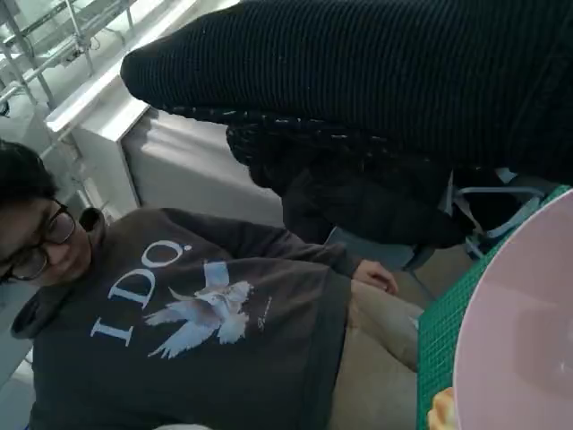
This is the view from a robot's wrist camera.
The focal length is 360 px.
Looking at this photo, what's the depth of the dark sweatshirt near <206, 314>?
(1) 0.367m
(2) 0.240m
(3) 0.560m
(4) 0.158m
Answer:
(3)
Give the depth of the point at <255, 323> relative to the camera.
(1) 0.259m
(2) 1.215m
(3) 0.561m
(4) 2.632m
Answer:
(3)
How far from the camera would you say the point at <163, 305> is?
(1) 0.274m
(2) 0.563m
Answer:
(2)
